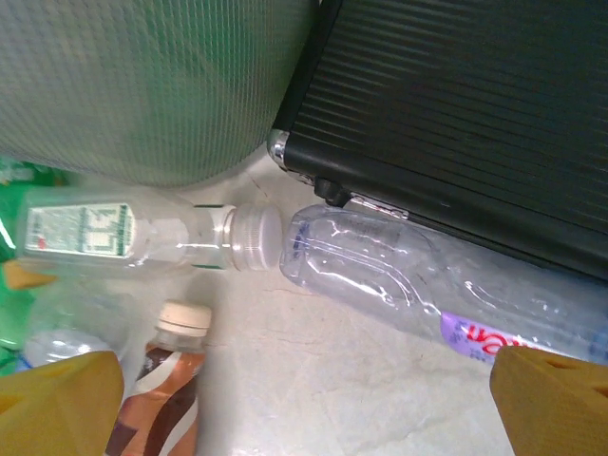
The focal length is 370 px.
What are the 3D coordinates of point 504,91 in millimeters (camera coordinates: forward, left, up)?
(163, -91, 61)

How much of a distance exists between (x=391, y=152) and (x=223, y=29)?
0.089 metres

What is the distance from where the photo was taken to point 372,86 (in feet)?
0.585

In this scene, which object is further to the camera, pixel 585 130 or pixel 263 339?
pixel 263 339

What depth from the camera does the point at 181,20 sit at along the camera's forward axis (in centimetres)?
12.9

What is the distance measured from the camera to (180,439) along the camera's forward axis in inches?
8.85

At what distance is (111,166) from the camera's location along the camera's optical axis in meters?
0.191

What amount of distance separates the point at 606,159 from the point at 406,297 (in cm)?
10.1

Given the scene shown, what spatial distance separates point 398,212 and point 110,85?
13.8 cm

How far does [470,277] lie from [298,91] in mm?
123

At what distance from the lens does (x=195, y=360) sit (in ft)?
0.749

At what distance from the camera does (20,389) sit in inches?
2.79

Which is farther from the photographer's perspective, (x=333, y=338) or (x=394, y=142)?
(x=333, y=338)

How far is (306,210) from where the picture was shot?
207 millimetres

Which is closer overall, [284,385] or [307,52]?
[307,52]

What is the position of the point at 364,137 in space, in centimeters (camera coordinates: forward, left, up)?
(17.7, -3.1, 4.4)

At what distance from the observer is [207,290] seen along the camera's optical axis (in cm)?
26.0

